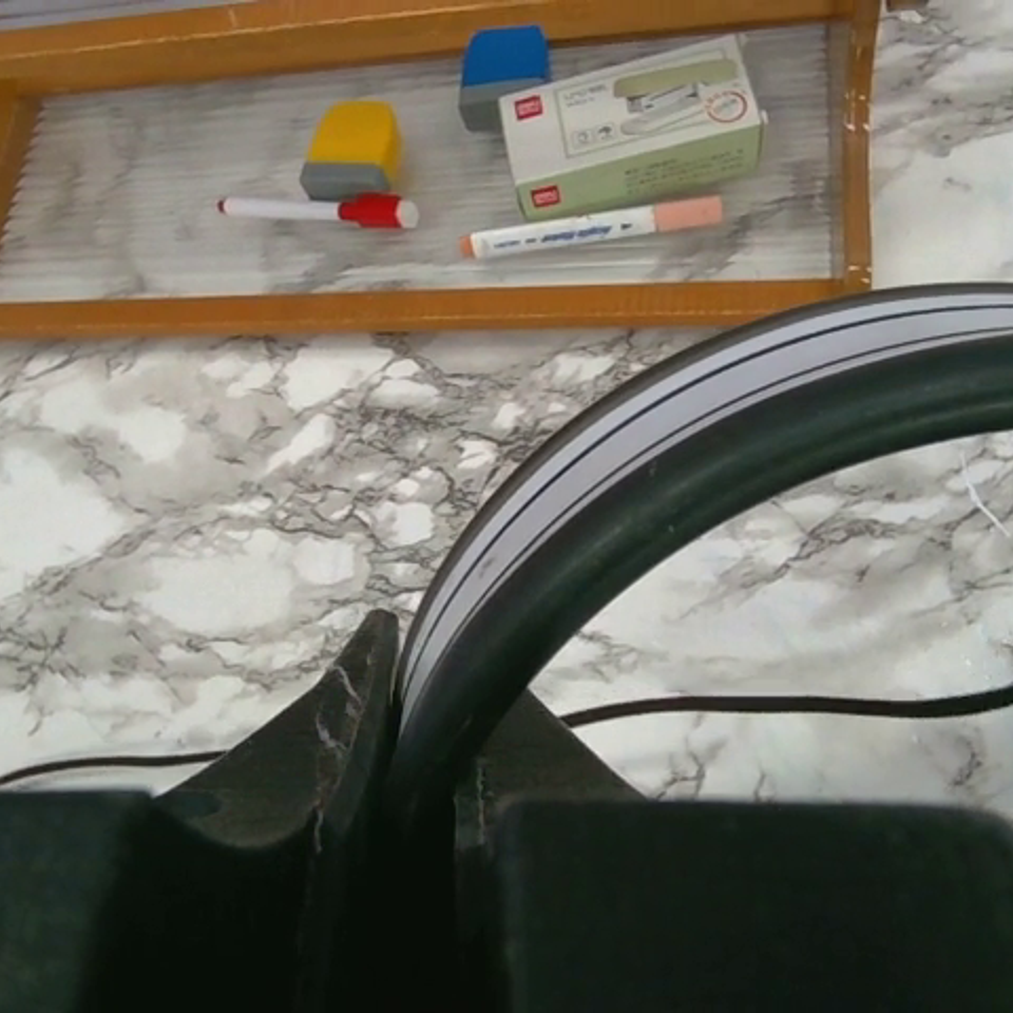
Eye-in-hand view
The box near (638, 131) is approximately 2.4 inches in width.
Tip to tip, the box near (638, 131) measures about 4.3 inches.
